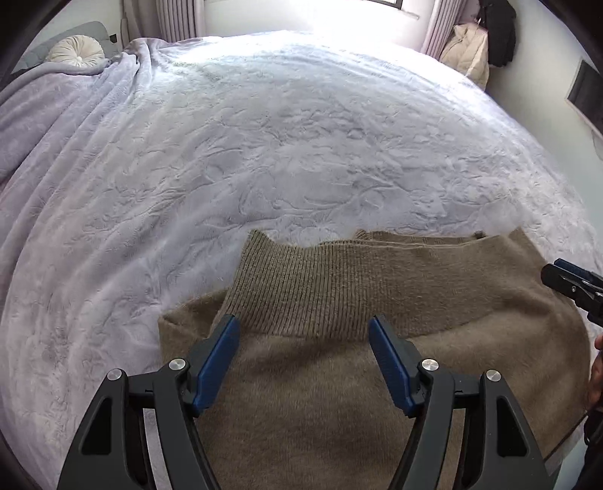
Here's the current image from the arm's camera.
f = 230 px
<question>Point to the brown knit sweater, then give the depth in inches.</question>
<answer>(339, 377), 4.8 in</answer>
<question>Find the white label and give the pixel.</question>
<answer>Not in the image.</answer>
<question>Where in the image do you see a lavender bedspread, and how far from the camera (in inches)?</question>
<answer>(263, 150), 9.5 in</answer>
